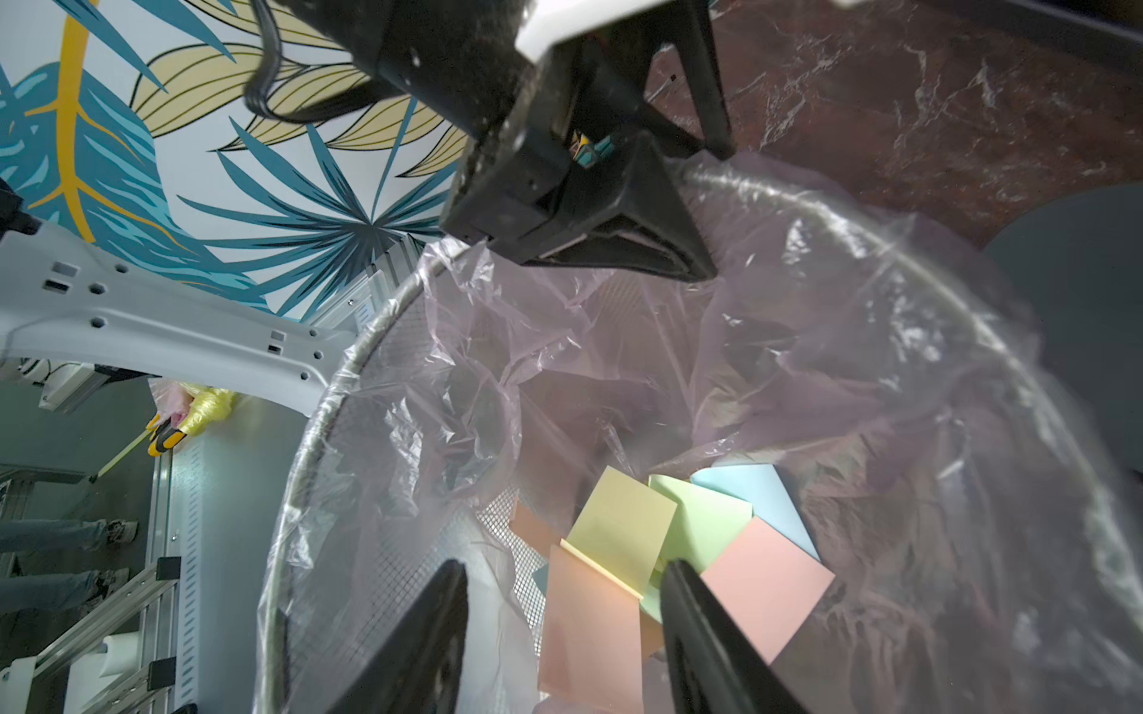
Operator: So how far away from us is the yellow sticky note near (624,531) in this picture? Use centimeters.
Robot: 25.2
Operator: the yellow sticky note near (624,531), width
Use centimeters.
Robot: 5.2
